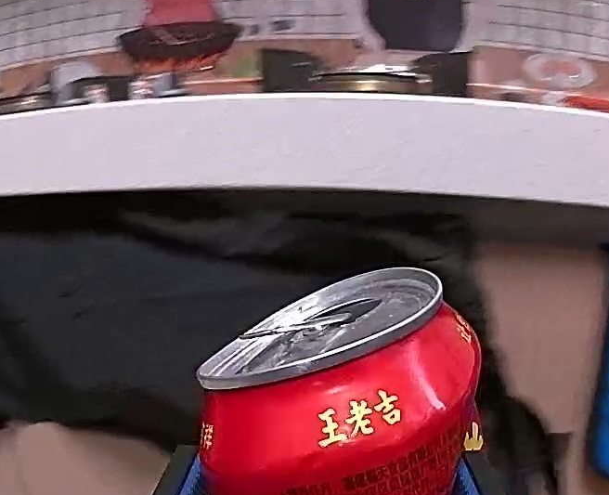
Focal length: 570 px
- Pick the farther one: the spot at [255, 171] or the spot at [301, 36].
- The farther one is the spot at [301, 36].
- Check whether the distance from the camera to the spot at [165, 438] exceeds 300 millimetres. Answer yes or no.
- Yes.
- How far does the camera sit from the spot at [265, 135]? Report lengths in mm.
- Somewhere near 310 millimetres.
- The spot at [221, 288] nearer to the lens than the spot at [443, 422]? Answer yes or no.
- No.
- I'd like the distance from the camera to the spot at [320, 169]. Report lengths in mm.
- 310 millimetres or so.
